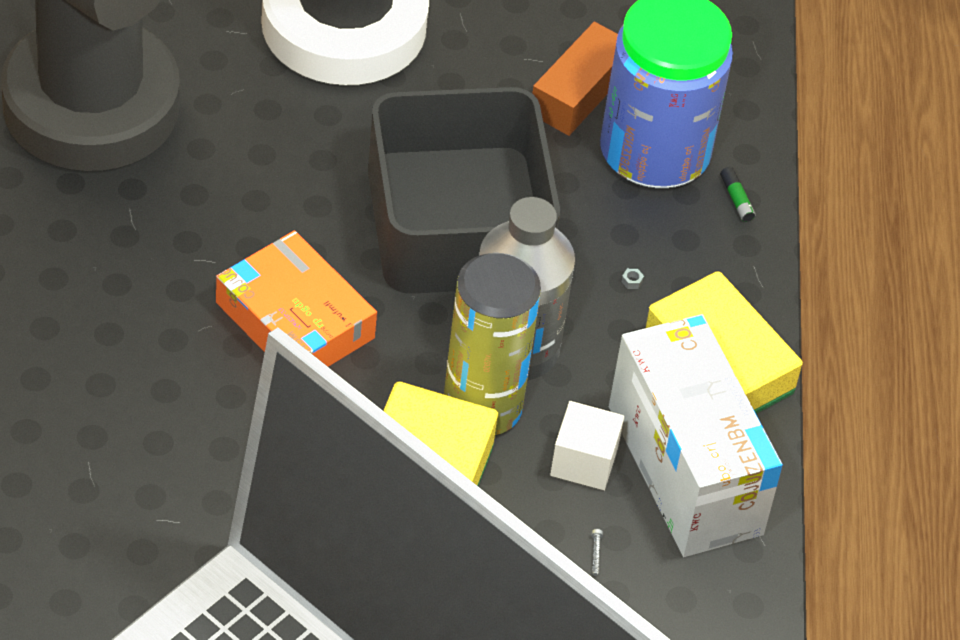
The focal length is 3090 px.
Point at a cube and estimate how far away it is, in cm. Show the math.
Pixel: (587, 445)
Edges: (576, 482), (596, 409)
Size in pixels = √((596 − 576)² + (482 − 409)²) = 76 px
Actual size ≈ 5.0 cm
Distance = focal length × actual size ÷ size in pixels = 3090 × 5.0 ÷ 76 = 203.3 cm
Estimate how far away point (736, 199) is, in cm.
217.3
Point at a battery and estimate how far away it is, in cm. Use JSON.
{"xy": [737, 194], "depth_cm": 217.4}
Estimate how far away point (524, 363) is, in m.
1.987
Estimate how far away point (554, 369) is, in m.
2.076
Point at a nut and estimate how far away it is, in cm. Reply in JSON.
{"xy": [632, 274], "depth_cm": 213.0}
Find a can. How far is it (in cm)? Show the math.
Pixel: (493, 335)
Edges: (451, 337), (531, 349)
Size in pixels = √((531 − 451)² + (349 − 337)²) = 81 px
Actual size ≈ 5.2 cm
Distance = focal length × actual size ÷ size in pixels = 3090 × 5.2 ÷ 81 = 198.4 cm
